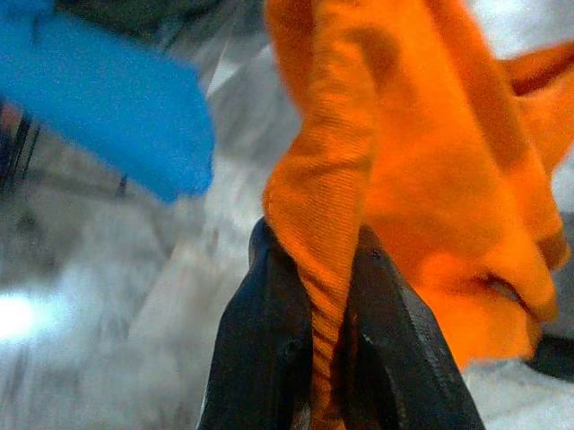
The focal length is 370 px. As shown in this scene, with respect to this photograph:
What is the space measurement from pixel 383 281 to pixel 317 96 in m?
0.04

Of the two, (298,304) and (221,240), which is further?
(221,240)

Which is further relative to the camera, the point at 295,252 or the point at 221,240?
the point at 221,240

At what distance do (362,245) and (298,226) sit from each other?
0.050 feet

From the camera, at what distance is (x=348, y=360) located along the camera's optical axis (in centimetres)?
6.2

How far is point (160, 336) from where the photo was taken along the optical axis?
98.8 cm

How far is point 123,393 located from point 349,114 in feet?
3.82

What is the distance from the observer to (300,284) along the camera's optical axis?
0.210ft

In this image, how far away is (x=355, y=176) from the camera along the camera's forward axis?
0.06 metres

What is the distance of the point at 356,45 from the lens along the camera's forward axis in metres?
0.07

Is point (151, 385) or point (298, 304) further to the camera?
point (151, 385)

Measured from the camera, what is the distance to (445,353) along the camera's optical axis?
0.06 meters

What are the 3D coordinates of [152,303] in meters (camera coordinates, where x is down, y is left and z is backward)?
(0.260, 0.388, -1.030)

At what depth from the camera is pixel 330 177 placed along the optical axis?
0.06 metres

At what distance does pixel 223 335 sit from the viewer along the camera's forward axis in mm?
69

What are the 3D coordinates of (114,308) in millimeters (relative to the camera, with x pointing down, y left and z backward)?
(292, 528, -1092)

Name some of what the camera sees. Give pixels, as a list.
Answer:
- orange garment [430, 179]

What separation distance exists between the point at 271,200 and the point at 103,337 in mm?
1206
